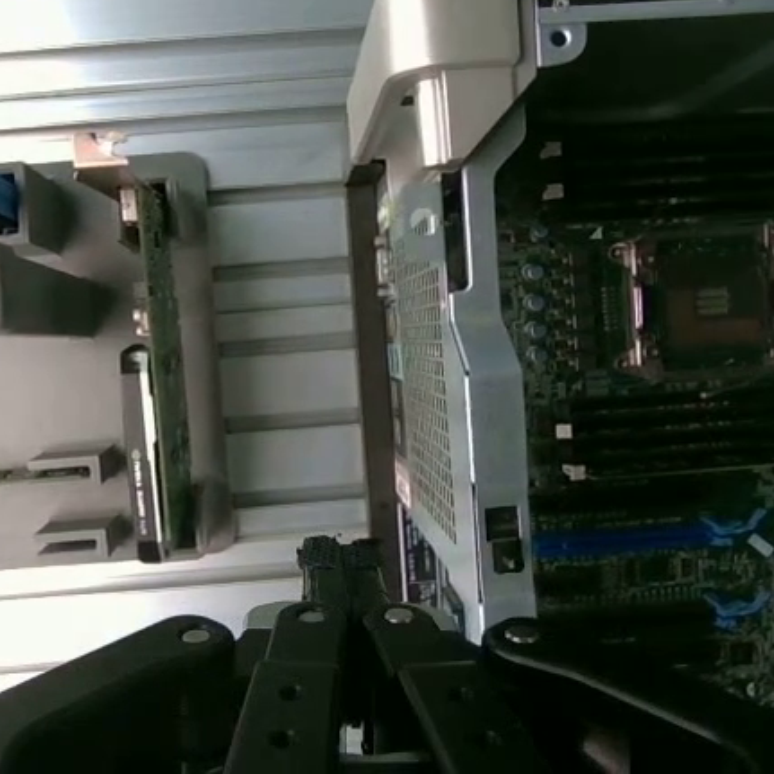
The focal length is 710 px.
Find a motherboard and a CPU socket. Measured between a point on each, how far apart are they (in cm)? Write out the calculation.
Motherboard: at (688, 263), depth ≈ 35.4 cm
CPU socket: at (708, 297), depth ≈ 35.5 cm
Difference in the image plane ≈ 2.0 cm
Depth difference = 35.5 − 35.4 = 0.1 cm
Total distance = √(difference in the image plane² + depth difference²) = √(2.0² + 0.1²) = 2.0 cm
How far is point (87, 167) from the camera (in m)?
0.25
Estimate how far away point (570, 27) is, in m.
0.20
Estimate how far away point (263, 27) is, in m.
0.37
